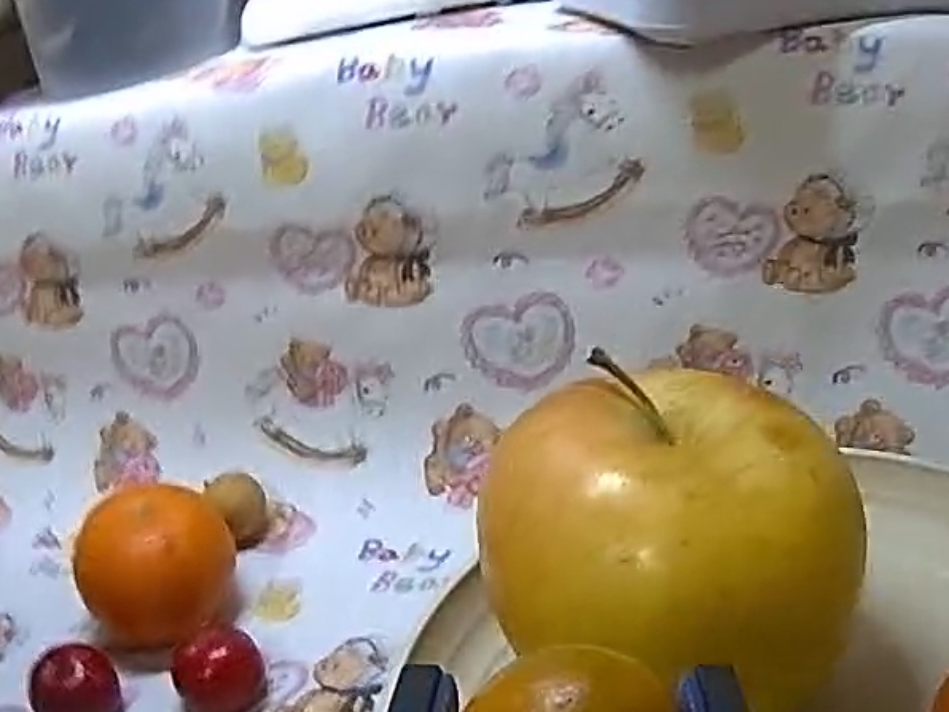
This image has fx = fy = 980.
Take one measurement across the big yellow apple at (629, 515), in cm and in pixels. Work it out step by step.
Real span: about 8.3 cm
Endpoints: (490, 472), (861, 588)
Apparent span = sqrt((861 - 490)^2 + (588 - 472)^2) = 389 px
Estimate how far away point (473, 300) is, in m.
0.303
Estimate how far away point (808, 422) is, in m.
0.212
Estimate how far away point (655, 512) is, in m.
0.189
